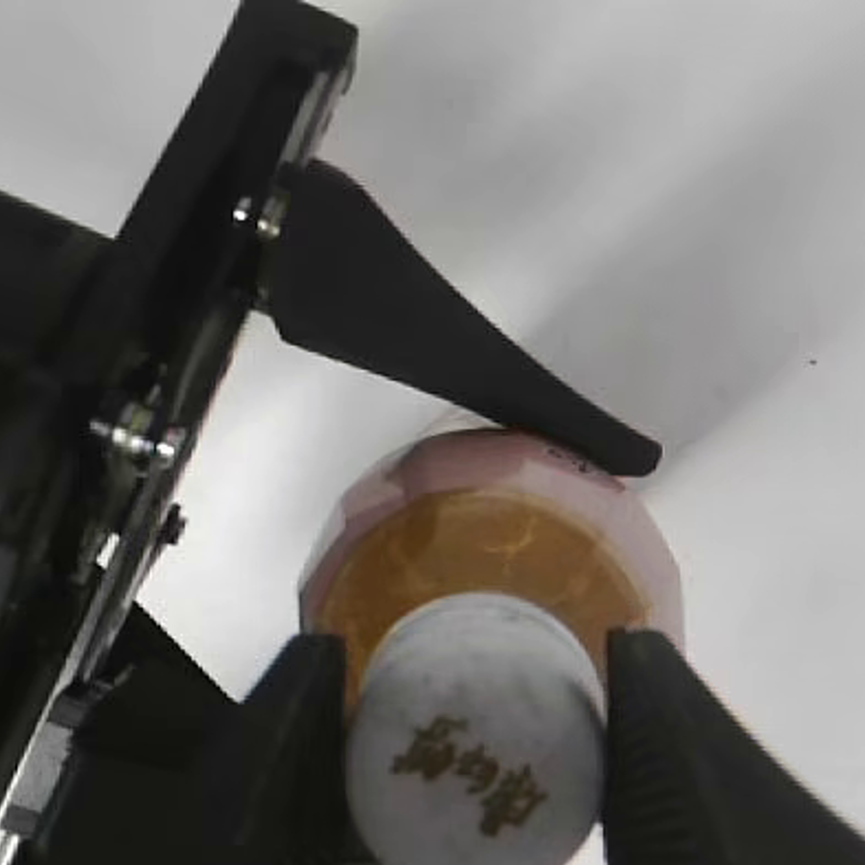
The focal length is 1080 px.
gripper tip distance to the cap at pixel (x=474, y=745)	0.8 cm.
